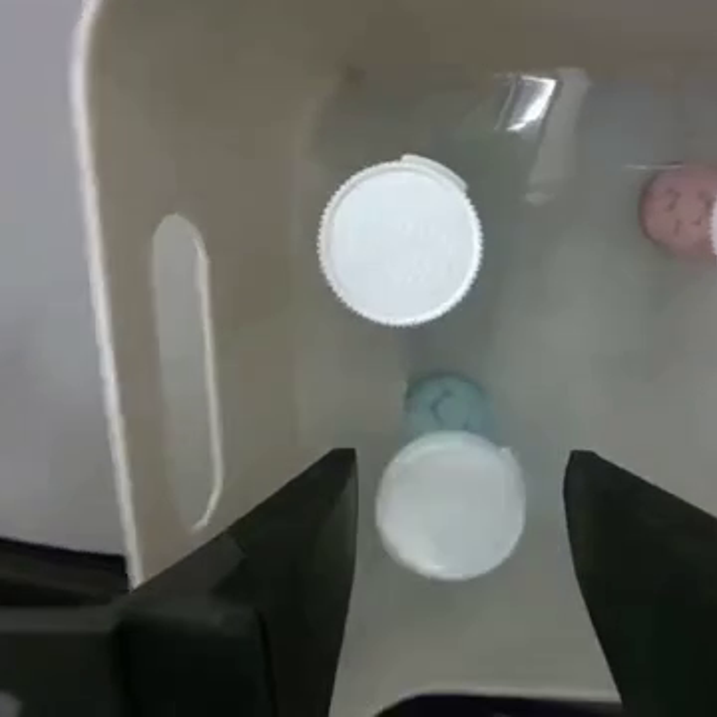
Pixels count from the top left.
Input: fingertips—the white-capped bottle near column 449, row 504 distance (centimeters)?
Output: 1.8 cm
